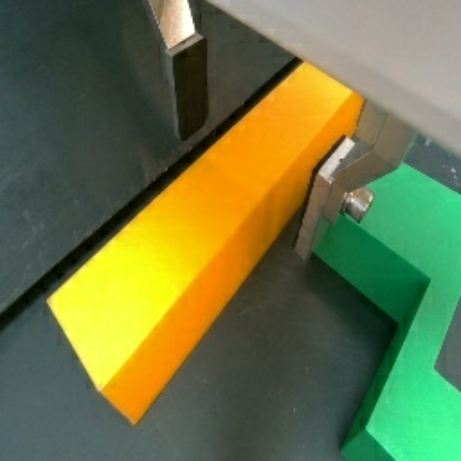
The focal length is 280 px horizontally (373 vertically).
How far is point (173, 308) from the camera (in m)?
0.10
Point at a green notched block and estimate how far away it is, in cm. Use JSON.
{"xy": [404, 256], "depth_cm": 11.5}
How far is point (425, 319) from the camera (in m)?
0.10
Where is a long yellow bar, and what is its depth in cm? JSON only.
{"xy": [137, 310], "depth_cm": 10.0}
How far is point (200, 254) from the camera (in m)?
0.11
